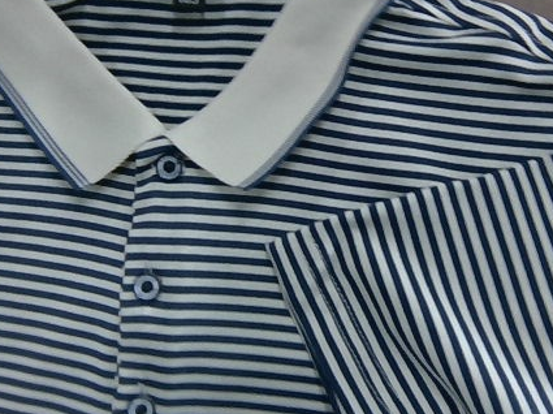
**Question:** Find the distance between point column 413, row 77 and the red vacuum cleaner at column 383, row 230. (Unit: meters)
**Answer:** I don't see the red vacuum cleaner anywhere in the frame.

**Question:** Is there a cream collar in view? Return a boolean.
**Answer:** True

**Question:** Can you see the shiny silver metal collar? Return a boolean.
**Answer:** False

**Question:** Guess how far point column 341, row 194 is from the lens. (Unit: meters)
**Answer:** The distance from the camera to point column 341, row 194 comes out to 0.245 meters.

